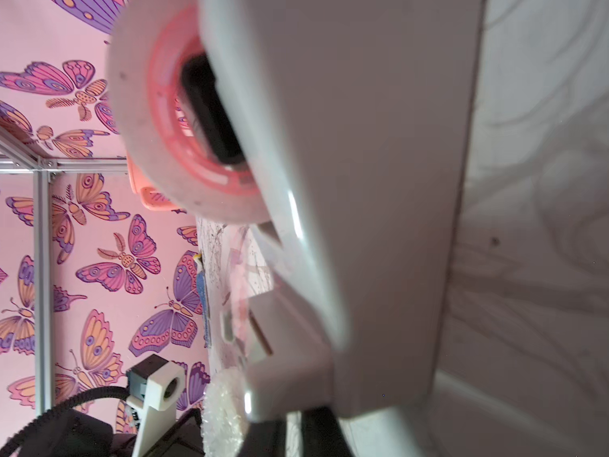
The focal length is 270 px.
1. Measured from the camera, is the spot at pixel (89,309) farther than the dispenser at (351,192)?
Yes
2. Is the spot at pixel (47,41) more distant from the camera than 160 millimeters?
Yes
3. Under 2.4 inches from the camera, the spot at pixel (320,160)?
Yes
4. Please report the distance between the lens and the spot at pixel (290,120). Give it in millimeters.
42
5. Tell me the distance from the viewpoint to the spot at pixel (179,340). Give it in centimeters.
80.3
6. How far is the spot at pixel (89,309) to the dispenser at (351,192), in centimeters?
92.4
